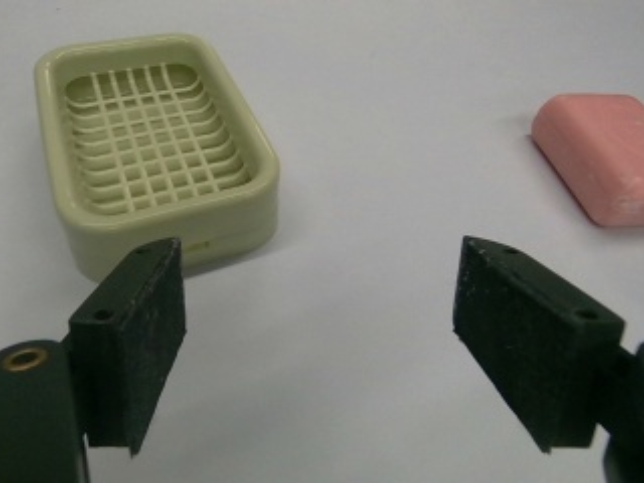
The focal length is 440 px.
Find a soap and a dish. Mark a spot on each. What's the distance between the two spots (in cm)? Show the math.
Soap: pixel (622, 153), depth ≈ 20.2 cm
Dish: pixel (153, 147), depth ≈ 19.3 cm
Difference in the image plane ≈ 21.6 cm
Depth difference = 20.2 - 19.3 = 0.9 cm
Total distance = √(difference in the image plane² + depth difference²) = √(21.6² + 0.9²) = 21.6 cm
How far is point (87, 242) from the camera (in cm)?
15.1
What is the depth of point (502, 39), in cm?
32.0
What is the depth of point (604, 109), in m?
0.223
